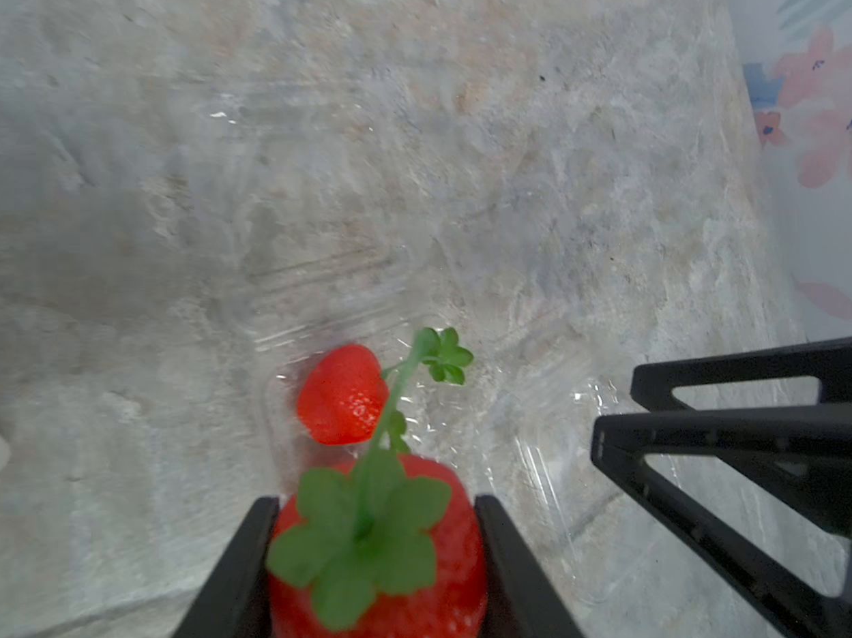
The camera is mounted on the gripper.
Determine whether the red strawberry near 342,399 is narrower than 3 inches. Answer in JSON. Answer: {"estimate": true}
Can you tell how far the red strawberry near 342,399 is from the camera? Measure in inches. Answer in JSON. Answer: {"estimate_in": 7.4}
